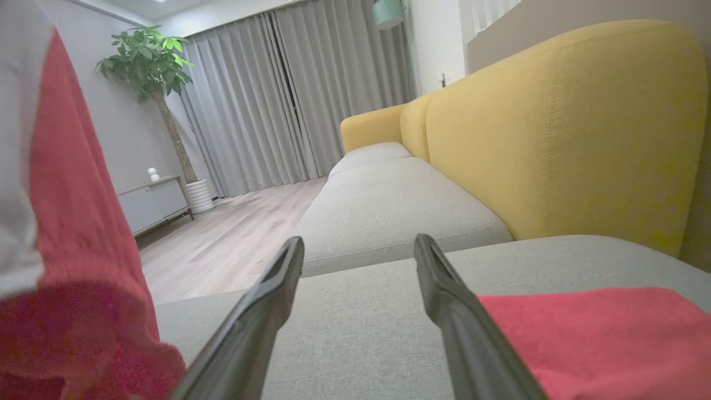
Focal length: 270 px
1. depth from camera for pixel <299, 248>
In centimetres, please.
10.3cm.
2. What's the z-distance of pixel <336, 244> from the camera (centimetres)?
It's 62.9cm away.
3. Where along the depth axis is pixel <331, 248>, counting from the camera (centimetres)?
About 62.2cm from the camera.
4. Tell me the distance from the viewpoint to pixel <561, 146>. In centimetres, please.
The depth is 46.9cm.
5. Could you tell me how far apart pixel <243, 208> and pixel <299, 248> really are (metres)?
Best guess: 3.107m.
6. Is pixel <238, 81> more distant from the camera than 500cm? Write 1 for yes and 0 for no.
0
